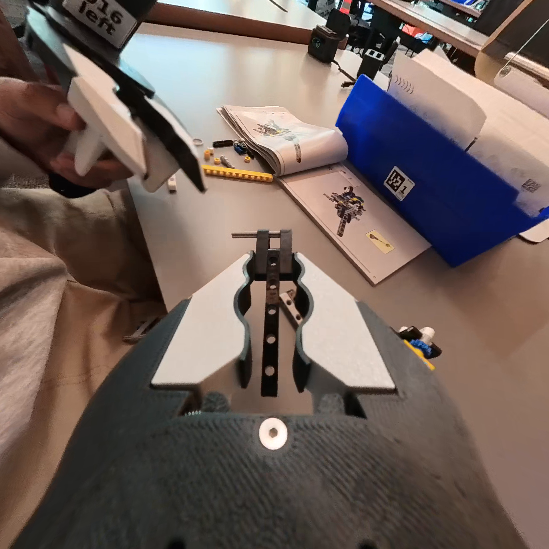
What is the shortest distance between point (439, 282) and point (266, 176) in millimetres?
253

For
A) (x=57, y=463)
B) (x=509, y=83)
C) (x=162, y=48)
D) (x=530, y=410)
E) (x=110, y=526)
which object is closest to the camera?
(x=110, y=526)

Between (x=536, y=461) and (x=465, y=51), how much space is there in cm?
198.2

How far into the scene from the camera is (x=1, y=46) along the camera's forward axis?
3.754 feet

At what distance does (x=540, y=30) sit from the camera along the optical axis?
1.016 feet

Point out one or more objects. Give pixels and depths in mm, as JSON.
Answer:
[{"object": "black lego beam assembly", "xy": [272, 300], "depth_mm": 133}]

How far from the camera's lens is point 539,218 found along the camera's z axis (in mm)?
210

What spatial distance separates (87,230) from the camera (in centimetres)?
25.0

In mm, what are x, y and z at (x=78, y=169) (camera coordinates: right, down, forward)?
(-134, -72, 158)

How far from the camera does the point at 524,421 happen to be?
20.6cm

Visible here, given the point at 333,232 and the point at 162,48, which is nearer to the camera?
the point at 333,232

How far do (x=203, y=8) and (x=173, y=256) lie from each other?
725 mm

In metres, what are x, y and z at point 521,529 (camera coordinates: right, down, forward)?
(0.174, 0.180, 0.162)

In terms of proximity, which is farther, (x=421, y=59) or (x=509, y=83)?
(x=509, y=83)

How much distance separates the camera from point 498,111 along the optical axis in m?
0.220

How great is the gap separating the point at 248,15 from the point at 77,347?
2.890 ft

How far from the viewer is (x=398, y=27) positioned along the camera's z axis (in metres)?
1.736

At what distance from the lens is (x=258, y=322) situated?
20.4cm
